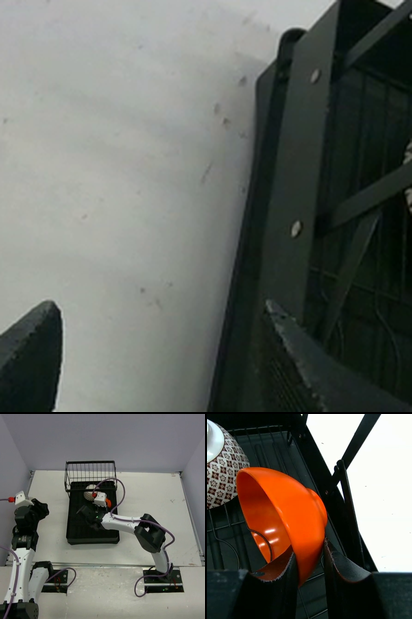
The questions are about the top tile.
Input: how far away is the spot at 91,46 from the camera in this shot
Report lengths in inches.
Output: Close to 18.0in.
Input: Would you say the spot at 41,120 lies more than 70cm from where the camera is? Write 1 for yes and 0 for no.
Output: 0
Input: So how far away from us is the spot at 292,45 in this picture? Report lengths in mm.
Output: The spot at 292,45 sits about 481mm away.
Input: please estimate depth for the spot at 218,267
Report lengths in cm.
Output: It's 43.1cm away.
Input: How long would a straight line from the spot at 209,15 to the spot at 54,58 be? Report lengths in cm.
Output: About 12.1cm, straight-line.
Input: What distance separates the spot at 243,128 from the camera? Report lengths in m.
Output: It's 0.479m away.
